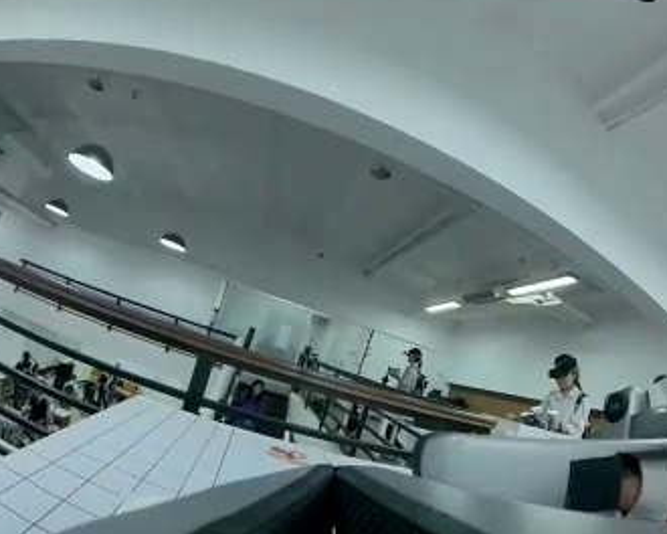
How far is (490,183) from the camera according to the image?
4.382ft

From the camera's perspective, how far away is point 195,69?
1066 millimetres

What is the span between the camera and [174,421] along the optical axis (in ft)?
2.14

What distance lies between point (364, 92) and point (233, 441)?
1352 millimetres

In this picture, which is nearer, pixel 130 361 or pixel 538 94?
pixel 538 94

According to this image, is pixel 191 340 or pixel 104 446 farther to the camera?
pixel 191 340

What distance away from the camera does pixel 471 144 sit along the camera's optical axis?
131.8 cm

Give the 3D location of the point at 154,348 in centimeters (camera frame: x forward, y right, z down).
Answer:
(423.1, -282.2, 122.0)

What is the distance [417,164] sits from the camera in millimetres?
1375

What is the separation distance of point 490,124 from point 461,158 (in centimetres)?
32.2

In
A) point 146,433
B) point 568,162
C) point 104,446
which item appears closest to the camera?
point 104,446

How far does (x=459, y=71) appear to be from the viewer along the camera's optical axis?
54.81 inches

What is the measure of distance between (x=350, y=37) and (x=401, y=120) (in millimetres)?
484

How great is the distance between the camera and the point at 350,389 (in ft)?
3.41

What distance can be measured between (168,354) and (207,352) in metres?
4.11

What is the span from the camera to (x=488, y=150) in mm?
1341

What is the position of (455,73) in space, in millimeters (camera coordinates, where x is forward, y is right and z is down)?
(1383, 603, -980)

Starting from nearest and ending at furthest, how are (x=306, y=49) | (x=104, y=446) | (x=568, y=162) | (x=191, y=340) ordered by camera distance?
(x=104, y=446)
(x=191, y=340)
(x=306, y=49)
(x=568, y=162)

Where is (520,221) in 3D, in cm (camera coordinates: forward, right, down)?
(150.2, 99.1, -26.6)

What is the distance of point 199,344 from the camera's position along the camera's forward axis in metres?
0.94

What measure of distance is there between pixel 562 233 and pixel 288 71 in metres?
1.55

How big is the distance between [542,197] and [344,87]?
1090 mm

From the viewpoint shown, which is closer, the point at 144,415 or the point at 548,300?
the point at 144,415
